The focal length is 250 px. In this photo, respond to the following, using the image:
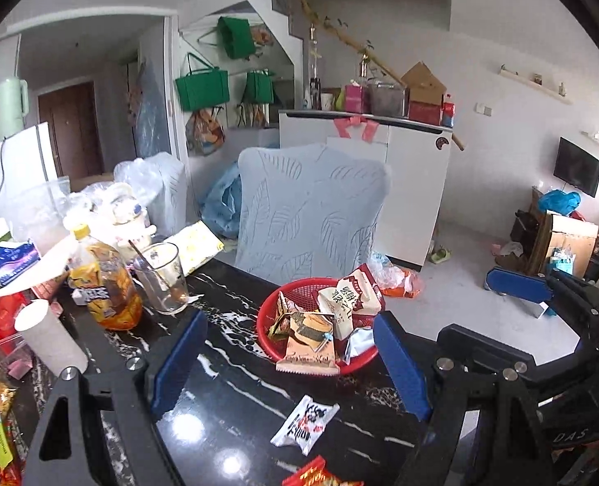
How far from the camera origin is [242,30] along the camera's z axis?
161.8 centimetres

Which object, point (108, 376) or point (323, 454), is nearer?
point (108, 376)

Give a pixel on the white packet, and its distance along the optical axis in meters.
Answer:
[304, 424], 0.228 meters

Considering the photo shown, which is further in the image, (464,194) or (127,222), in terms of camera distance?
(464,194)

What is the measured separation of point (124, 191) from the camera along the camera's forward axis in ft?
1.563

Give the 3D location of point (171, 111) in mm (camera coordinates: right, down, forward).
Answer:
(-980, -1033, 1589)

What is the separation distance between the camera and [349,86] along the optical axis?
51.64 inches

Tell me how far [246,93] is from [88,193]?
81.05 inches

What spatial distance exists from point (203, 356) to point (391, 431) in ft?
0.936

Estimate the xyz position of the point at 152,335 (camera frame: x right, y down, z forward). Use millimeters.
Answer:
(-250, 158, 357)

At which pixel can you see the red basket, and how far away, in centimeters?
[266, 320], 33.8 centimeters

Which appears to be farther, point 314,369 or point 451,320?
point 451,320

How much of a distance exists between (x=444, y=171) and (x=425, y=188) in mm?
173

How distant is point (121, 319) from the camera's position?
1.096 ft

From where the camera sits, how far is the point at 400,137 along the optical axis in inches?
52.45

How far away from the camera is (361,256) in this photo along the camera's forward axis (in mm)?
636

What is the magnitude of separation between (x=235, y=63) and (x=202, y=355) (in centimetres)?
247.9

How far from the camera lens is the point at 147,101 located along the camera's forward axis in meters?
1.638

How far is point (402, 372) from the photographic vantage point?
79 mm
